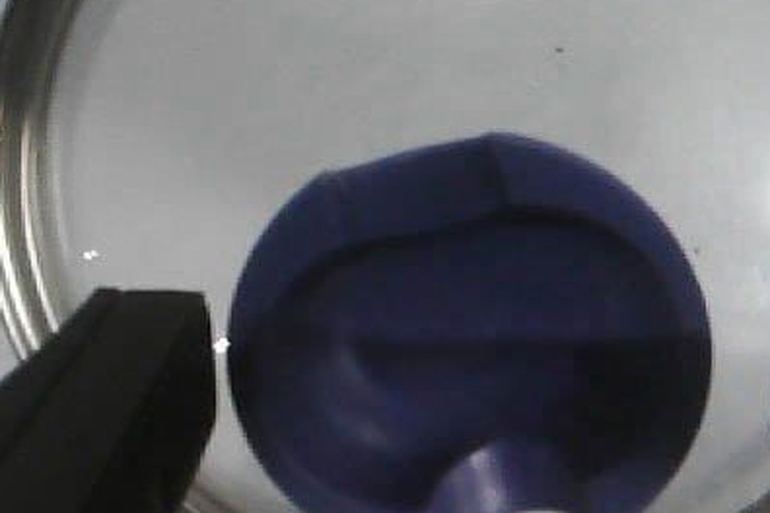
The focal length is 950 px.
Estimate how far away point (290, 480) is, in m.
0.120
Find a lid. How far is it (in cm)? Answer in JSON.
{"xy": [475, 168], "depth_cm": 11.3}
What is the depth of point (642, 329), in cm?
12.0
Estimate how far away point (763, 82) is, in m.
0.169
